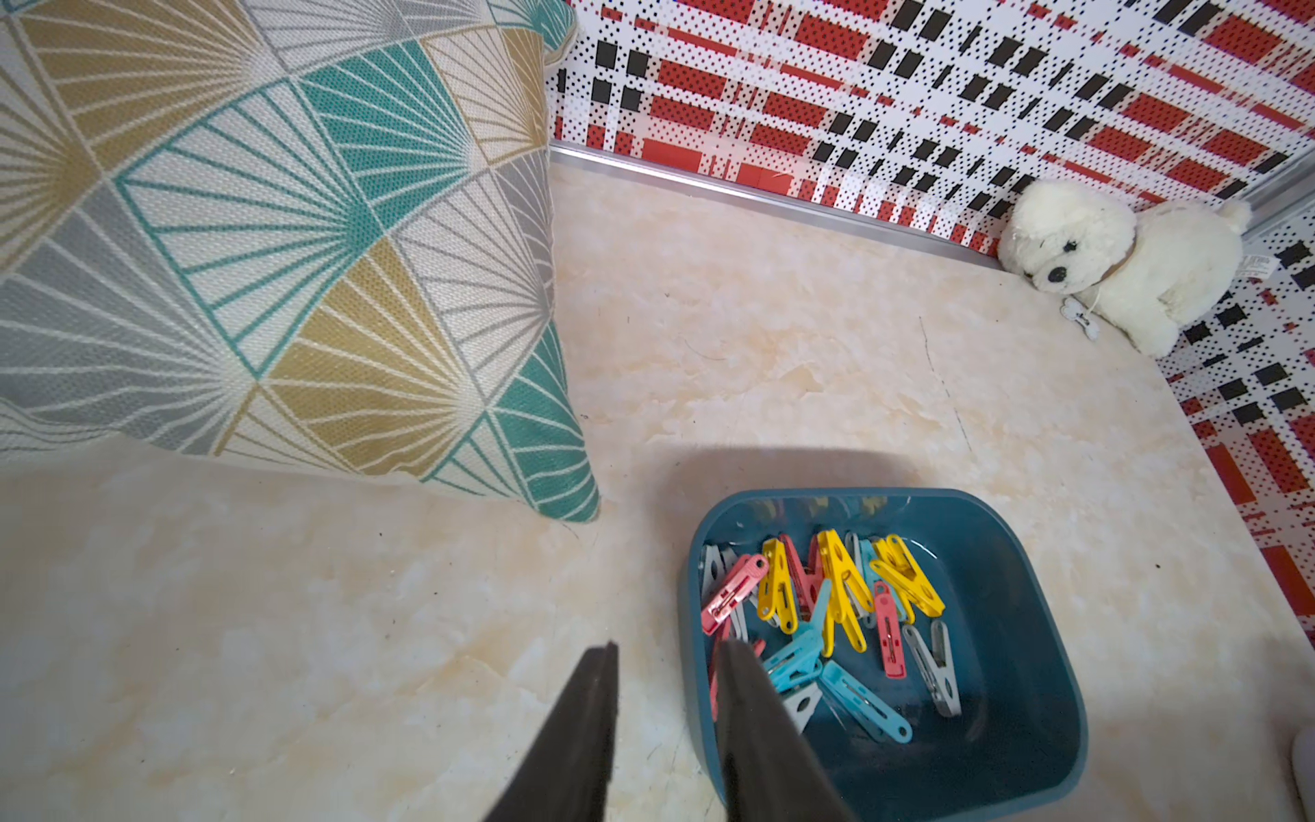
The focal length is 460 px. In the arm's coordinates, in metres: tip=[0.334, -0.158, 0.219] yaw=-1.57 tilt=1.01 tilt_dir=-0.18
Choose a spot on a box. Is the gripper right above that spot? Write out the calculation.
Box: pixel (1011, 710)
Going straight down, the gripper lands at: (566, 679)
Gap right in the picture ≈ 0.297 m
Gap up in the picture ≈ -0.018 m
Picture right, in the arm's axes = (cos(yaw), sin(yaw)) = (cos(-1.57), sin(-1.57)) = (0.001, -1.000)
Picture up, in the arm's axes = (-sin(yaw), cos(yaw)) = (1.000, 0.001)
Move = gap right × picture right + gap up × picture up = 0.297 × (0.001, -1.000) + (-0.018) × (1.000, 0.001) = (-0.018, -0.297) m
New position = tip + move = (0.334, -0.158) + (-0.018, -0.297) = (0.316, -0.455) m
Length of the move = √((-0.018)² + (-0.297)²) = 0.298 m
Lined up (within 0.02 m)? 0.298 ≥ 0.02, so no
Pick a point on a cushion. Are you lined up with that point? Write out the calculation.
Cushion: pixel (285, 248)
Going straight down, the gripper lands at: (566, 679)
Gap right in the picture ≈ -0.132 m
Gap up in the picture ≈ 0.132 m
Picture right, in the arm's axes = (cos(yaw), sin(yaw)) = (cos(-1.57), sin(-1.57)) = (0.001, -1.000)
Picture up, in the arm's axes = (-sin(yaw), cos(yaw)) = (1.000, 0.001)
Move = gap right × picture right + gap up × picture up = -0.132 × (0.001, -1.000) + 0.132 × (1.000, 0.001) = (0.132, 0.132) m
New position = tip + move = (0.334, -0.158) + (0.132, 0.132) = (0.466, -0.026) m
Length of the move = √(0.132² + 0.132²) = 0.187 m
Lined up (within 0.02 m)? 0.187 ≥ 0.02, so no
